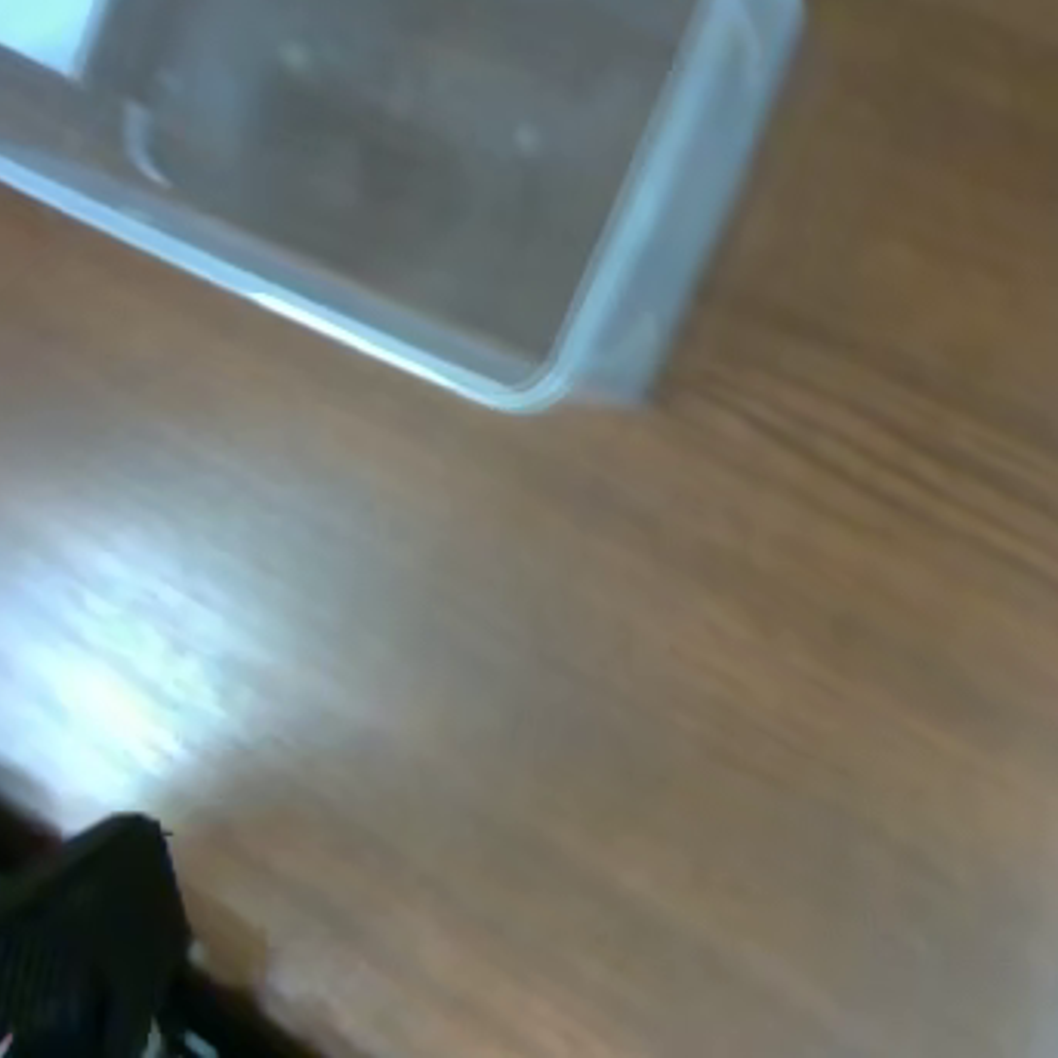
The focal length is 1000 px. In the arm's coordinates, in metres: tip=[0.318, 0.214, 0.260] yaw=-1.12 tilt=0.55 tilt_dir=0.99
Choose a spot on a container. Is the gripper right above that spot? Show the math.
Container: pixel (417, 134)
Where the gripper would land: (877, 625)
Error right in the image ≈ -0.184 m
Error up in the image ≈ 0.197 m
Image right, in the arm's axes = (cos(yaw), sin(yaw)) = (cos(-1.12), sin(-1.12)) = (0.436, -0.900)
Image up, in the arm's axes = (-sin(yaw), cos(yaw)) = (0.900, 0.436)
Move = error right * image right + error up * image up = -0.184 * (0.436, -0.900) + 0.197 * (0.900, 0.436) = (0.097, 0.251) m
New position = tip + move = (0.318, 0.214) + (0.097, 0.251) = (0.415, 0.465) m
Distance to move = sqrt(0.097^2 + 0.251^2) = 0.269 m
Lined up (within 0.02 m)? 0.269 >= 0.02, so no
